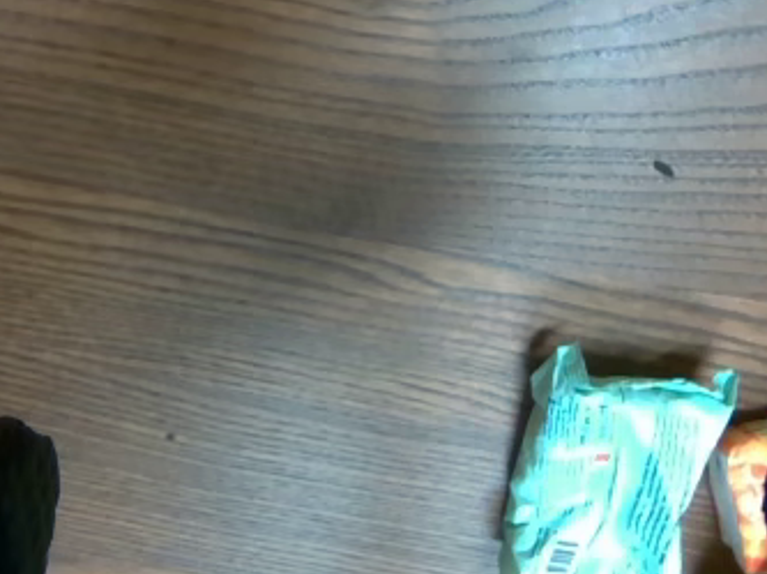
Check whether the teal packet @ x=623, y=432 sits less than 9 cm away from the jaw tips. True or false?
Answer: False.
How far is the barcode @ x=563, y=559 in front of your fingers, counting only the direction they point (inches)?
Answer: 5
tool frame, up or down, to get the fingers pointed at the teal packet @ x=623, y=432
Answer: down
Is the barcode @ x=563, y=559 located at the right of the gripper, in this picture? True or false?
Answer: True.
